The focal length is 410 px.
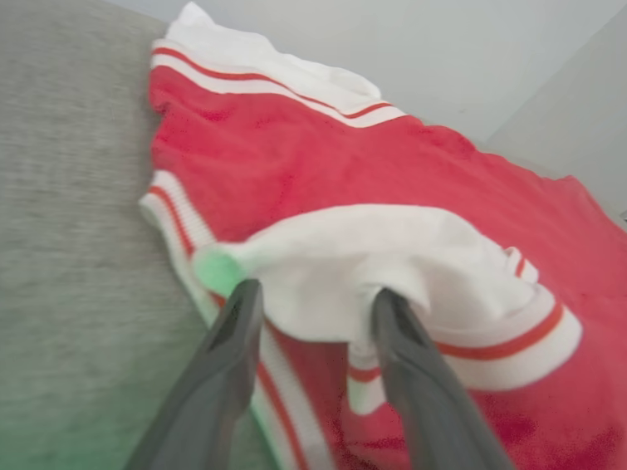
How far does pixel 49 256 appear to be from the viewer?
9.9cm

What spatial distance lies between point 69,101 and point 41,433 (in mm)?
101

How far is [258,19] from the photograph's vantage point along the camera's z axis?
371 mm

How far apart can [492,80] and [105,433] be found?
57.2cm

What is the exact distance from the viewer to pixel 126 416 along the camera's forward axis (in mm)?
87

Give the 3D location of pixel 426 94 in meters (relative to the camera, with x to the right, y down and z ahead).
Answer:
(0.142, -0.180, 0.506)

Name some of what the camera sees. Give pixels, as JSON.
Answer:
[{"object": "pale wall", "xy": [457, 1]}]

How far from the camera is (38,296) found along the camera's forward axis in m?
0.093

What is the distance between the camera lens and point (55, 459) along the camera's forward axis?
0.255ft

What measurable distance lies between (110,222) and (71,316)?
30mm

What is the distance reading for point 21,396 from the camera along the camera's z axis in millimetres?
81

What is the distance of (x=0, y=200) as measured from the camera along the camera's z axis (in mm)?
101

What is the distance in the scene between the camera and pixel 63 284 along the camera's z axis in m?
0.097

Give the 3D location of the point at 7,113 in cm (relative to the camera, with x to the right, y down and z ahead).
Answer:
(-9.1, -3.6, 11.7)
